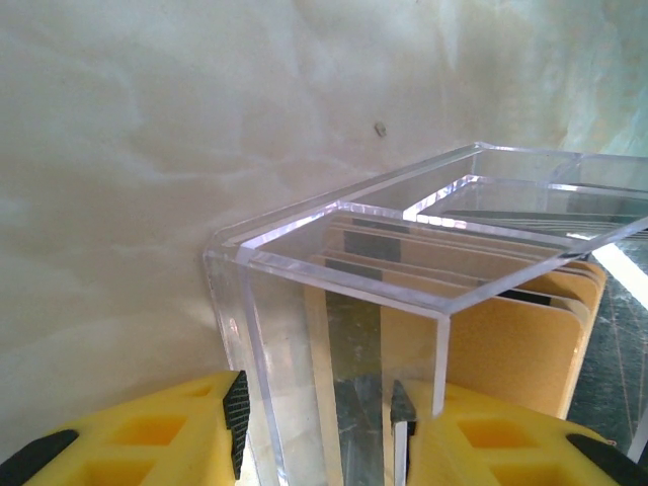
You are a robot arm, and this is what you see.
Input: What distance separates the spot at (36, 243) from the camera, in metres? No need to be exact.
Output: 0.06 m
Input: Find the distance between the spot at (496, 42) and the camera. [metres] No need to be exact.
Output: 0.12 m
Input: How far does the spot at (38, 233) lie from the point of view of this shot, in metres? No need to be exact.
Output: 0.06 m
